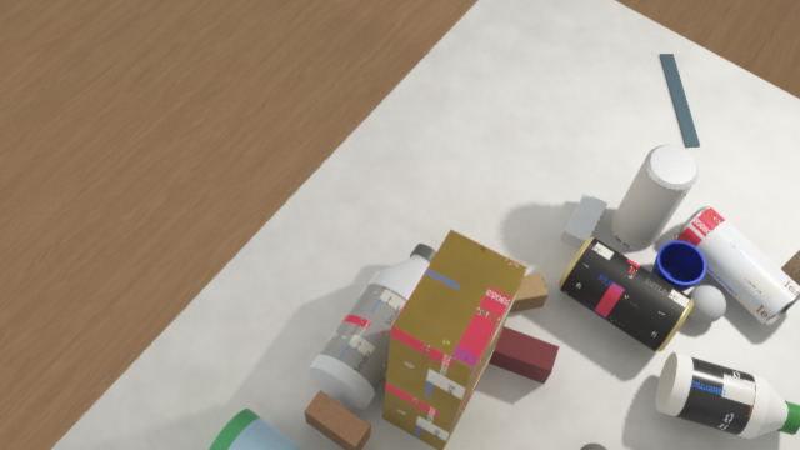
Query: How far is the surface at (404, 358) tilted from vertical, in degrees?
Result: 0°
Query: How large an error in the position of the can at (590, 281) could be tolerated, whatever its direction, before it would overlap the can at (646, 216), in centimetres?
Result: 3.5 centimetres
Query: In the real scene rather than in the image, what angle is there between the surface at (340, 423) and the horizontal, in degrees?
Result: 0°
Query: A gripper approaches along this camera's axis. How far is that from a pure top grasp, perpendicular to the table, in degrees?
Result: 29°
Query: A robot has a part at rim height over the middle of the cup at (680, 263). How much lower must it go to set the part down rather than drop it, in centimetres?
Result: 3.9 centimetres
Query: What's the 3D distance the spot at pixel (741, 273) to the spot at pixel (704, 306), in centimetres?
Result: 5.5 centimetres
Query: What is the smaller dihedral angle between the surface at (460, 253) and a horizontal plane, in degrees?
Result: 0°
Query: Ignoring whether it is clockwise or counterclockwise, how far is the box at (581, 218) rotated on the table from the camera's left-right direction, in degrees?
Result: 61°
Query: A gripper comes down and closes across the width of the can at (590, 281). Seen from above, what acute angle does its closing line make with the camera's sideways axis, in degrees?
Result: 59°
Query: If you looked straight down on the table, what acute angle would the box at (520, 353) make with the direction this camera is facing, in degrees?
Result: 74°
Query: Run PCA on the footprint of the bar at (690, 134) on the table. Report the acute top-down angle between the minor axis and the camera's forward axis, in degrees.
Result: 86°
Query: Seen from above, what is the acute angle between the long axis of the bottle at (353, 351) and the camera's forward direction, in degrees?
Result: 27°
